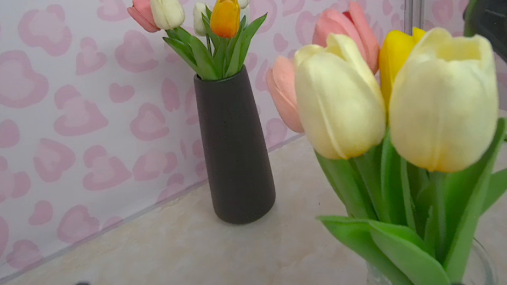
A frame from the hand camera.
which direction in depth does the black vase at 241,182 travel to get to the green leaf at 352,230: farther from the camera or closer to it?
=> Closer
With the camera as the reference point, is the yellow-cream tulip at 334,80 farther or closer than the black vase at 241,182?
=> Closer
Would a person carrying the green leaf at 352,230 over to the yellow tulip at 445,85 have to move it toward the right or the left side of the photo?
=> Right
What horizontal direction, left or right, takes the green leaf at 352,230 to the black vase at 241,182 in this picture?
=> Left
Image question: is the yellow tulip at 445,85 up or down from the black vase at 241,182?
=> Up
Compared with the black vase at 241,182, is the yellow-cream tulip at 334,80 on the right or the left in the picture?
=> Right
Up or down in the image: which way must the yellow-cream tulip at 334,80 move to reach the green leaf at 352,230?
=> Down
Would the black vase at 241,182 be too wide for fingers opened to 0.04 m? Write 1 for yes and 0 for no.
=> 1
